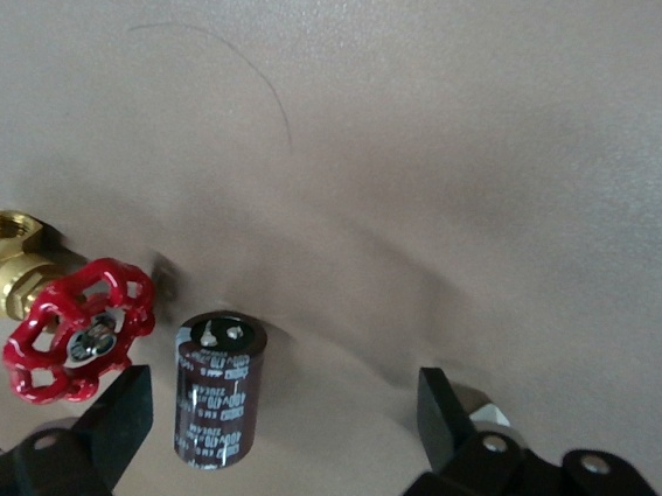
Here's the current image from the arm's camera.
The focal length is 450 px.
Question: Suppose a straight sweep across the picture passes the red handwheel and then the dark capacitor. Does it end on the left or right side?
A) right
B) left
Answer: A

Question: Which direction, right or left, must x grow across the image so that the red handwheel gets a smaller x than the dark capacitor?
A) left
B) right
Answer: B

